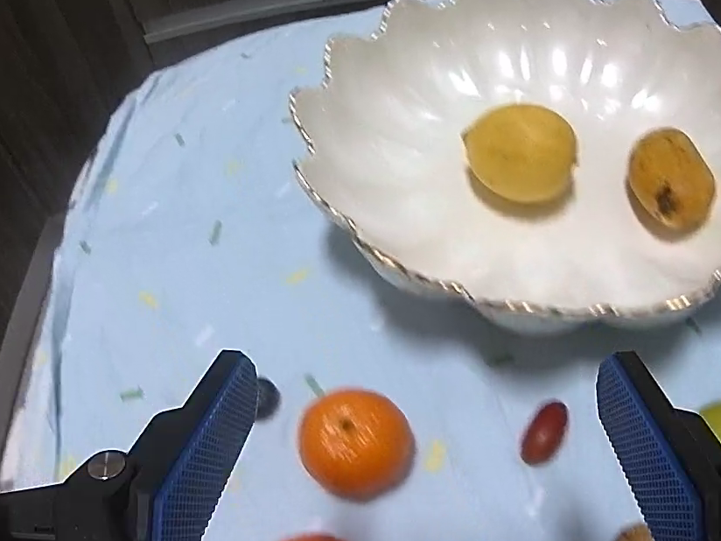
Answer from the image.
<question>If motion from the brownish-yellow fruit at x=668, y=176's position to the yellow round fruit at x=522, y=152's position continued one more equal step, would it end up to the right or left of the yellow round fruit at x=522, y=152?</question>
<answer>left</answer>
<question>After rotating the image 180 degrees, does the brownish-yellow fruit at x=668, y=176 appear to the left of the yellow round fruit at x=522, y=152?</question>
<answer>yes</answer>
